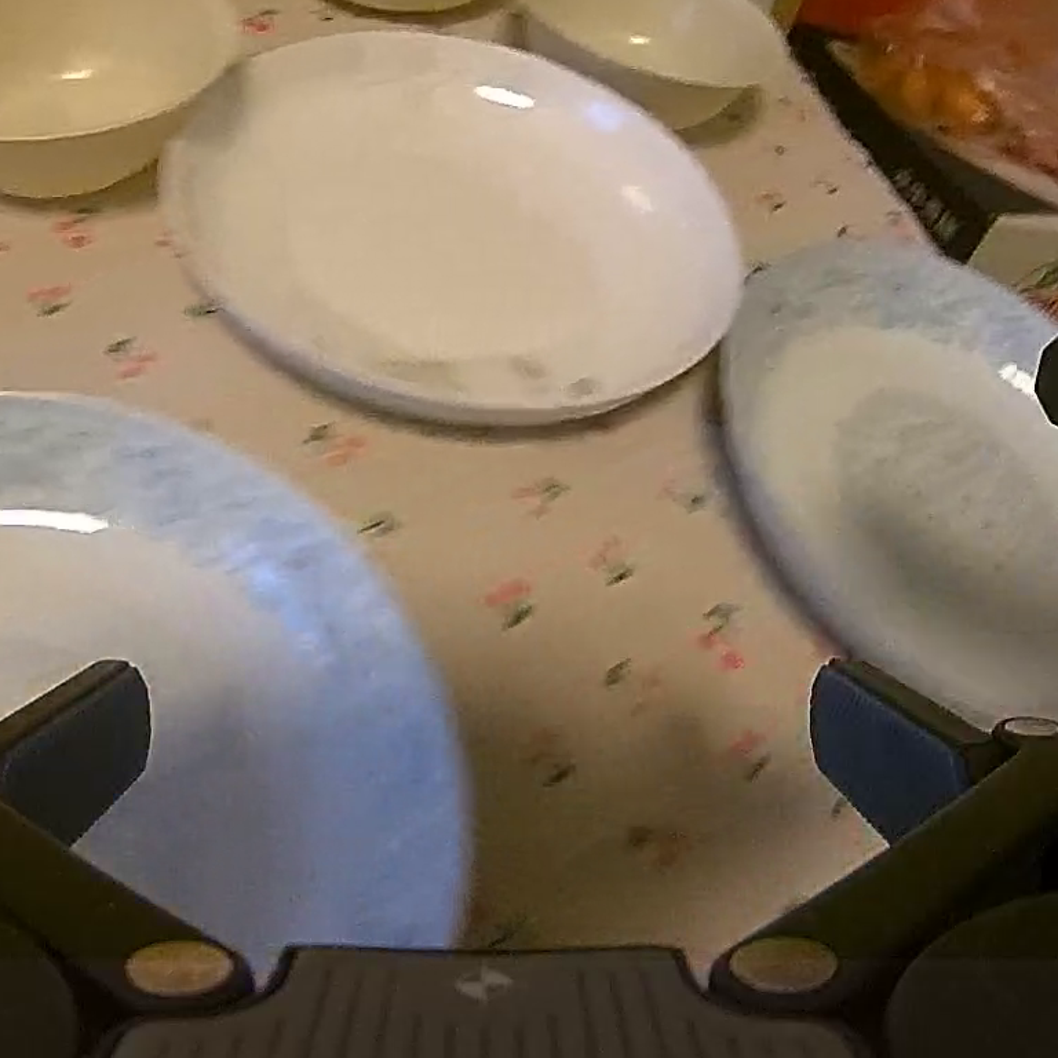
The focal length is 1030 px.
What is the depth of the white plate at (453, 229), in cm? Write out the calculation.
True span ≈ 17.0 cm
Opposite edges: (180, 139), (727, 322)
Apparent span = √((727 - 180)² + (322 - 139)²) = 577 px
Depth = focal length × true span / apparent span = 1030 × 17.0 / 577 = 30.3 cm
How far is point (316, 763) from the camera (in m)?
0.20
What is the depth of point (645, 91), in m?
0.35
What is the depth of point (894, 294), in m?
0.33
